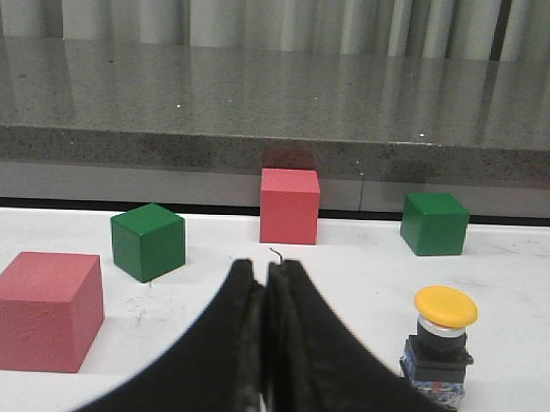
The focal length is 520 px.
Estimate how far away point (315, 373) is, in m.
0.073
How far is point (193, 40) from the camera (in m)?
1.153
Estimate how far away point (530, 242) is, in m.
0.563
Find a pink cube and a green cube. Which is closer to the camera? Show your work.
Pink cube: at (43, 307), depth ≈ 33.6 cm
Green cube: at (149, 233), depth ≈ 44.7 cm
Depths: 33.6 < 44.7
Closer to the camera: pink cube
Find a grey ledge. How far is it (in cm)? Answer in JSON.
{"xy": [493, 133], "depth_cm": 61.0}
